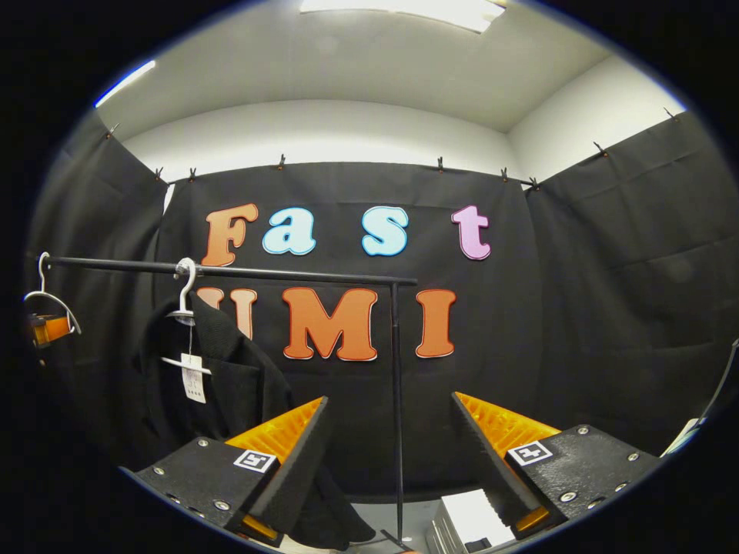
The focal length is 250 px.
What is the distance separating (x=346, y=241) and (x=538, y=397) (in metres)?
1.377

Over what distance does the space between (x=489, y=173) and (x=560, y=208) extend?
20.29 inches

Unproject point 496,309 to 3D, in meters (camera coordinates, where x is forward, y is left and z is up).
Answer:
(1.040, -0.601, -0.174)

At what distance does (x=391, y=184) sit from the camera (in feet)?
3.879

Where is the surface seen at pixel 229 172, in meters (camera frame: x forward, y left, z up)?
(1.187, 0.858, 0.720)

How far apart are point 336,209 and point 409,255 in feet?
1.410

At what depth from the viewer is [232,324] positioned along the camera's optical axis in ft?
0.992

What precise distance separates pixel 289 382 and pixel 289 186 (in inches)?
42.35

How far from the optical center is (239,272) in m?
0.393

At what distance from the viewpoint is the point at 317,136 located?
1637 millimetres

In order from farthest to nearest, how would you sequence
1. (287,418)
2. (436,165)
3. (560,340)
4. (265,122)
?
1. (265,122)
2. (436,165)
3. (560,340)
4. (287,418)

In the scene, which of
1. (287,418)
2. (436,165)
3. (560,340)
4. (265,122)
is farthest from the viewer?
(265,122)

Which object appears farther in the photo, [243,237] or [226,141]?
[226,141]

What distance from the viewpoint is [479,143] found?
201.1 centimetres

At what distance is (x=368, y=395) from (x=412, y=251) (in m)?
0.736

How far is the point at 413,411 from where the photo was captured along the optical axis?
892mm

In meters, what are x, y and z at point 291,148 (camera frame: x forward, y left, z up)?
(1.468, 0.570, 1.037)

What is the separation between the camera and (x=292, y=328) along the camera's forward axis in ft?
3.171

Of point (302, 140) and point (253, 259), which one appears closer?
point (253, 259)

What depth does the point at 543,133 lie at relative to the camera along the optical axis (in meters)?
1.547

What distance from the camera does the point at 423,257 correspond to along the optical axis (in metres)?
1.083

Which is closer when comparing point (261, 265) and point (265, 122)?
point (261, 265)

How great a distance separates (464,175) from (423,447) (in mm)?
1616
